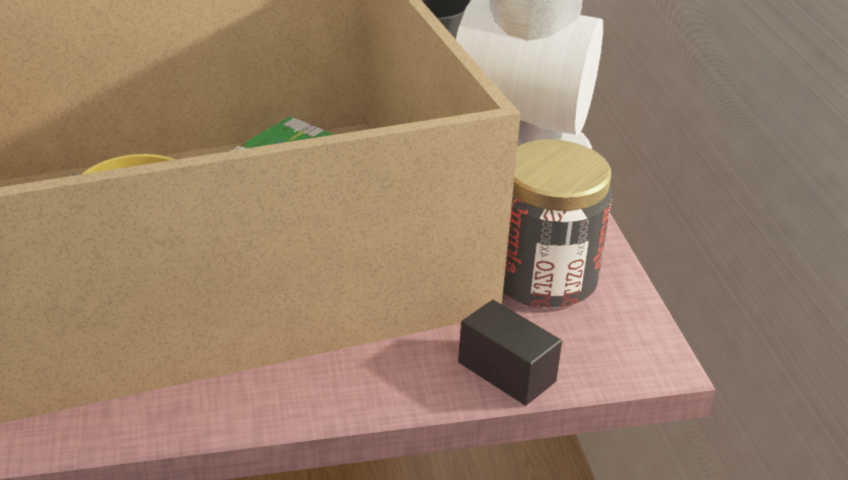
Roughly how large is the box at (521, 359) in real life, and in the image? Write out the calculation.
Actual size ≈ 7.6 cm
Edge pixels: (461, 323), (556, 380)
Apparent size = √((556 - 461)² + (380 - 323)²) = 111 px
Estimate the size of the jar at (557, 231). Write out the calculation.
Actual size ≈ 12.4 cm
Edge pixels: (550, 308), (567, 141)
Apparent size = √((567 - 550)² + (308 - 141)²) = 168 px
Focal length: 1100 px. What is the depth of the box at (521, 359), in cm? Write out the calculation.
Distance = focal length × actual size / apparent size = 1100 × 7.6 / 111 = 75.3 cm
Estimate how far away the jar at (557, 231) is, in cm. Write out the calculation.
Distance = focal length × actual size / apparent size = 1100 × 12.4 / 168 = 81.2 cm
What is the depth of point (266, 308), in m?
0.733
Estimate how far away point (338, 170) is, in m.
0.690
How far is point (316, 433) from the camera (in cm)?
71.2
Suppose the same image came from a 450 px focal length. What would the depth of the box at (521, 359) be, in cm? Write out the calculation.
Distance = focal length × actual size / apparent size = 450 × 7.6 / 111 = 30.8 cm
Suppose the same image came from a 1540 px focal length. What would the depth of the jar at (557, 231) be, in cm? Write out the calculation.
Distance = focal length × actual size / apparent size = 1540 × 12.4 / 168 = 113.7 cm
